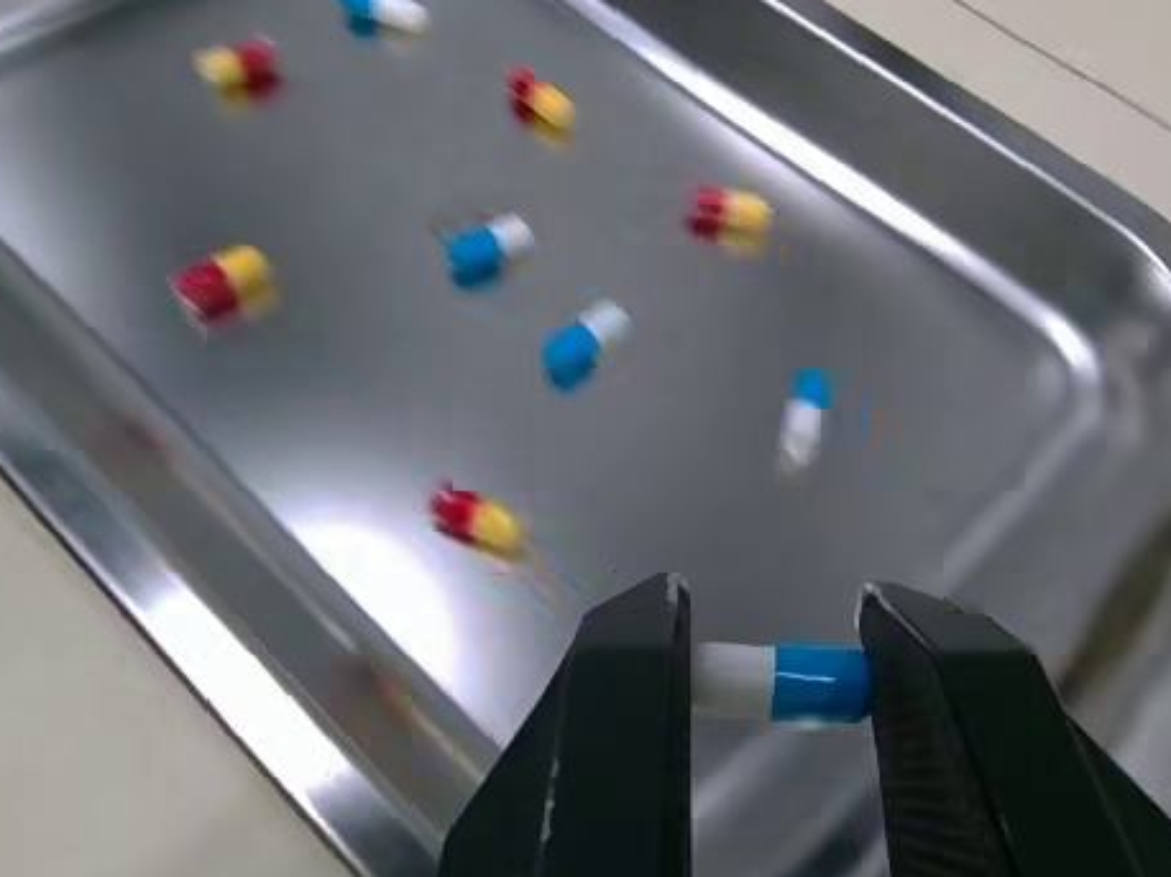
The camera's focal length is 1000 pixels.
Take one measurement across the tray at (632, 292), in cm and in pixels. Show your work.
Real size ≈ 22.4 cm
Endpoints: (63, 529), (1022, 131)
Apparent size = sqrt((1022 - 63)^2 + (529 - 131)^2) = 1038 px
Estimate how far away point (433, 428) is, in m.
0.210
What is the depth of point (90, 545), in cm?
16.2
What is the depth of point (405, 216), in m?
0.241
